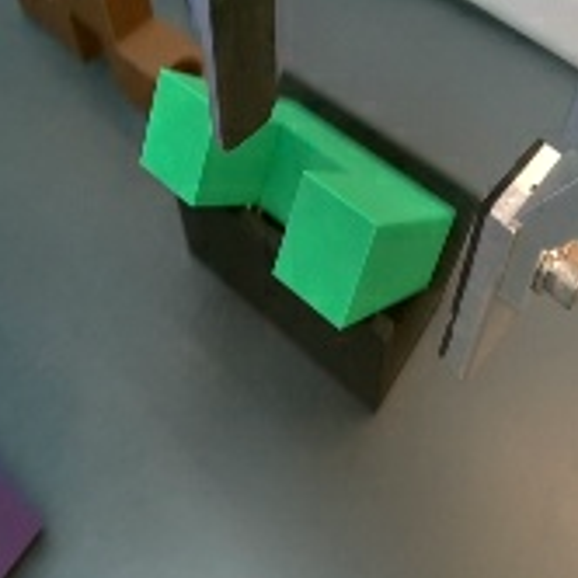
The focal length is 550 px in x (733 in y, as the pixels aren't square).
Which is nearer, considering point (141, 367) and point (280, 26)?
point (141, 367)

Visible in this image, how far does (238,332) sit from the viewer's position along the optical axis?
0.890 ft

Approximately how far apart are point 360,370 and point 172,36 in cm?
19.5

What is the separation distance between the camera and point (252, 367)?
0.859 feet

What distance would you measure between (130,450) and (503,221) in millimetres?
193

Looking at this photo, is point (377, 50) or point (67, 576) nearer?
point (67, 576)

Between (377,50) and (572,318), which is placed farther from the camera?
(377,50)

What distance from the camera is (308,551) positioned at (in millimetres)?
221

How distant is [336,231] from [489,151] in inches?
7.03

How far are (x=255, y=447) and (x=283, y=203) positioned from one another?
8.2 cm

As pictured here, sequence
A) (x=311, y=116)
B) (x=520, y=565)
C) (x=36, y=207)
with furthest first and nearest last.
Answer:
(x=36, y=207) → (x=311, y=116) → (x=520, y=565)

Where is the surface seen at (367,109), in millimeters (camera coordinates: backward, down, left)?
(-341, -83, -49)

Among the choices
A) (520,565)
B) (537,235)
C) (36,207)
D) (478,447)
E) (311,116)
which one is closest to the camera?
(537,235)

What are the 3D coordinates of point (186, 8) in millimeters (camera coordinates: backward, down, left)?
(-397, -149, 72)

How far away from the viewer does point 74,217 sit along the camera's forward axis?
0.31m

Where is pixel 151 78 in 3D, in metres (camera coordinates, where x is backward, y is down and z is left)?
(-0.316, -0.089, 0.077)

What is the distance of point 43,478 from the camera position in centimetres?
24.1

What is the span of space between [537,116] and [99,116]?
0.27 m

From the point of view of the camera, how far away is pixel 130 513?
0.761 ft

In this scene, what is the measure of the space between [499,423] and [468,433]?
1.5cm

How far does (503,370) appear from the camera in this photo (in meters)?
0.26

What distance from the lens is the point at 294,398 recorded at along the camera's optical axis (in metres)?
0.25

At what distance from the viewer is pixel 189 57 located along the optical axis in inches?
12.69
